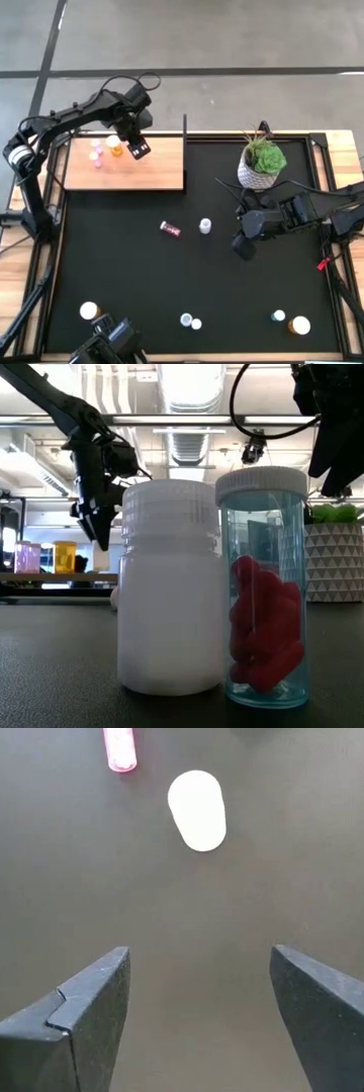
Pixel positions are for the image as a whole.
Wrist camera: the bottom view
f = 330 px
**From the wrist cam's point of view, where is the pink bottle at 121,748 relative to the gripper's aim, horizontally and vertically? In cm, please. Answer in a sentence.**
Correction is 5.6 cm to the left and 8.4 cm up.

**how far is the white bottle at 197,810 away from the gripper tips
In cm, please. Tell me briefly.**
11.4 cm, roughly.

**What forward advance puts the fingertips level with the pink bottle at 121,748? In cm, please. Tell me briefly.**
18.9 cm ahead.

